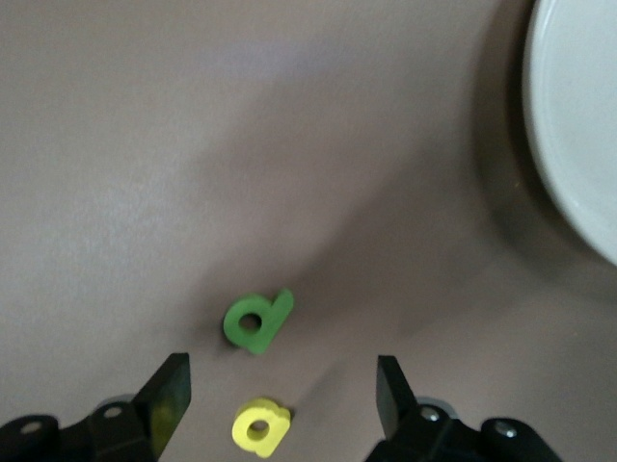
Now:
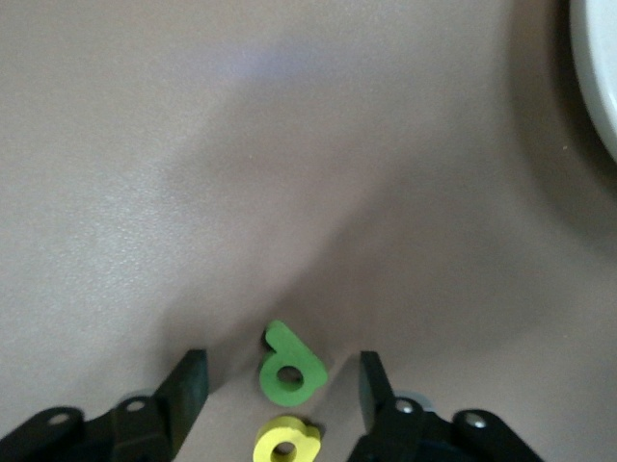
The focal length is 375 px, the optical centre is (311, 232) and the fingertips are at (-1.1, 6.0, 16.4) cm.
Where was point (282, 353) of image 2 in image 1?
[270, 335]
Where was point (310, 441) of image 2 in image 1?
[281, 421]
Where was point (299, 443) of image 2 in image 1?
[271, 422]
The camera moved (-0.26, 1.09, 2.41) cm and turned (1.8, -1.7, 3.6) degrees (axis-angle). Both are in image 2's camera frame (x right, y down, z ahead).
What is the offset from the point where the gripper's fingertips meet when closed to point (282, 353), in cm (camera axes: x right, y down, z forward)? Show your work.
Same point in image 1: (270, 335)
Lens distortion: small
With the camera's turn undone = (270, 335) rotated by (-1.8, 1.7, -3.6) degrees = (288, 350)
Shift in x = 288 - 282 = 6 px, too small to triangulate
Estimated depth ≈ 14.8 cm
Right of the camera = (x - centre x) × depth / focal length = (282 - 311) × 14.8 / 375 = -1.1 cm
Down from the camera = (y - centre y) × depth / focal length = (353 - 232) × 14.8 / 375 = 4.8 cm
Offset = (right, down, depth) - fingertips = (-1.1, 4.8, 14.8) - (-1.1, 6.0, 16.4) = (0.0, -1.2, -1.6) cm
If I closed now, would that point be between the fingertips? maybe
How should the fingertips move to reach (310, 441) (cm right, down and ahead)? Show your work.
Same point in image 1: (281, 421)
Lens distortion: small
With the camera's turn undone = (281, 421) rotated by (-1.8, 1.7, -3.6) degrees = (304, 437)
Shift in x = 304 - 310 = -6 px, too small to triangulate
Estimated depth ≈ 15.4 cm
Right of the camera = (x - centre x) × depth / focal length = (310 - 311) × 15.4 / 375 = 0.0 cm
Down from the camera = (y - centre y) × depth / focal length = (441 - 232) × 15.4 / 375 = 8.6 cm
Offset = (right, down, depth) - fingertips = (0.0, 8.6, 15.4) - (-1.1, 6.0, 16.4) = (1.1, 2.6, -1.0) cm
If I closed now, would that point be between the fingertips? no
